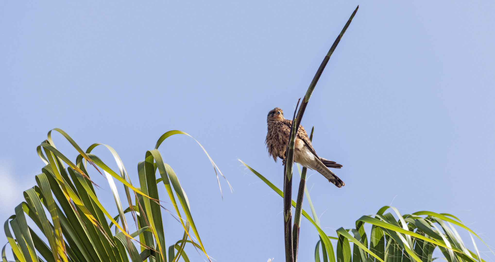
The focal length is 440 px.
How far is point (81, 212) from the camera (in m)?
0.64
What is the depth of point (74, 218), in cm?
63.0
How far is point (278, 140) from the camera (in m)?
1.38
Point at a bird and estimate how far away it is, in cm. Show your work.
Position in the image: (299, 147)
Endpoints: (267, 121), (343, 185)
Size in pixels = √((343 − 267)² + (185 − 121)²) = 99 px
Real size ≈ 31.0 cm
Depth = focal length × real size / size in pixels = 440 × 31.0 / 99 = 137.8 cm
